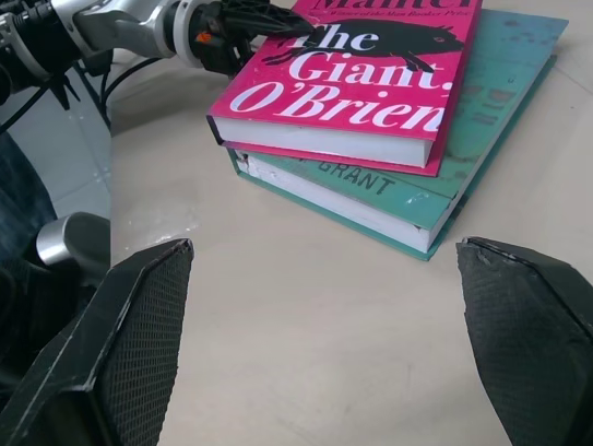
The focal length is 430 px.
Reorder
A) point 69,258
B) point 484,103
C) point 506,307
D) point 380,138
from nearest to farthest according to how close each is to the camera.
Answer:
point 506,307
point 380,138
point 484,103
point 69,258

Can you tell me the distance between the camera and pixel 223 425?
22.9cm

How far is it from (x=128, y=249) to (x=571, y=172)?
12.31 inches

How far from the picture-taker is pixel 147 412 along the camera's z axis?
72 mm

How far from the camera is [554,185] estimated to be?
280mm

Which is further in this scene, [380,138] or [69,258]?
[69,258]

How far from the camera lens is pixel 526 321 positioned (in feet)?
0.244

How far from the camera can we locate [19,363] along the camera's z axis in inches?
16.65

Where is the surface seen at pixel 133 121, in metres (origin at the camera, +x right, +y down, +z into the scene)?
(-0.163, -0.101, 0.424)

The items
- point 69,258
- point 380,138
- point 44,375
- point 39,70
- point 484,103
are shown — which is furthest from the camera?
point 69,258

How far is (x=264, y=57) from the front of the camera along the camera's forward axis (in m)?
0.330

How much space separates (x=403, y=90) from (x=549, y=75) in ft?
0.510

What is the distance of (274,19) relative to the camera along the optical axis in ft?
1.107

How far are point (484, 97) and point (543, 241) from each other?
0.107 meters

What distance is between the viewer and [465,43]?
300 millimetres

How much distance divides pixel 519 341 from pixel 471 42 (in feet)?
1.018

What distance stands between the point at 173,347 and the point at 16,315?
426mm

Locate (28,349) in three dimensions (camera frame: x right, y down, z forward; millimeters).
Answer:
(-271, 128, 430)

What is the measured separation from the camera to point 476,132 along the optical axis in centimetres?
28.0

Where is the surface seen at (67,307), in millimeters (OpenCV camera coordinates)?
(-250, 93, 465)

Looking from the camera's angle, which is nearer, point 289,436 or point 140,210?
point 289,436

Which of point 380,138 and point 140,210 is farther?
point 140,210

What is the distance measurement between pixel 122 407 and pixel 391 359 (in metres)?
0.191
